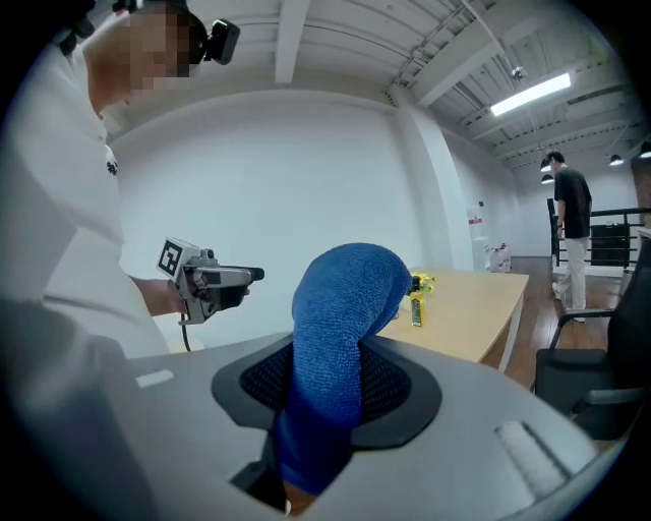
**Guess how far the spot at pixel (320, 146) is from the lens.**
118.2 centimetres.

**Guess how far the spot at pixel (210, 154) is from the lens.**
93.2 centimetres.

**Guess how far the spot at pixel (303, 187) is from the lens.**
114.8 centimetres.

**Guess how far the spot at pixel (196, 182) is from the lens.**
91.6 centimetres.

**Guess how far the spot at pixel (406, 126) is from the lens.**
133.1 centimetres.

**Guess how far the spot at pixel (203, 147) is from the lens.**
91.2 centimetres.

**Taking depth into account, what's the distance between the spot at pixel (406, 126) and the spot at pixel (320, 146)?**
110.8 centimetres.

